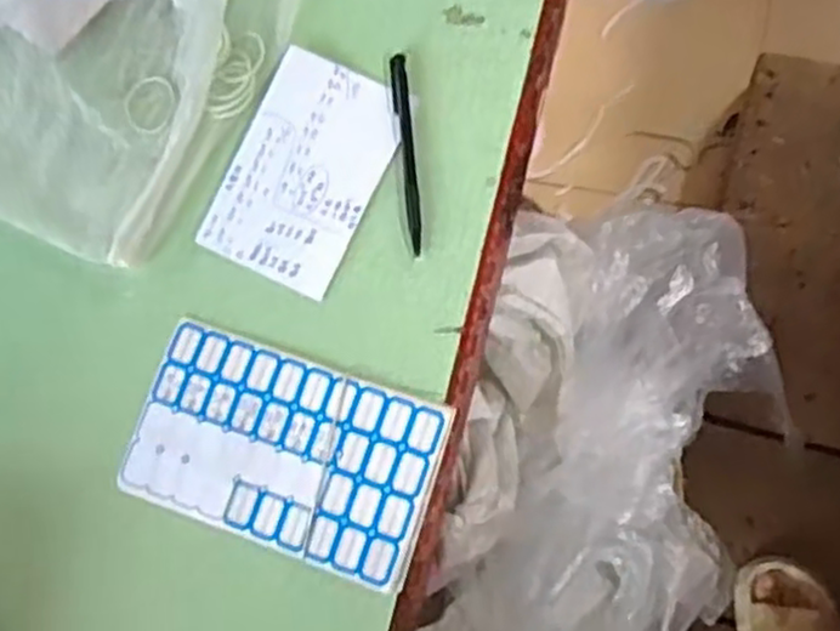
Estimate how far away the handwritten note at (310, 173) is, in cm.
60.2
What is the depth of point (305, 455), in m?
0.57
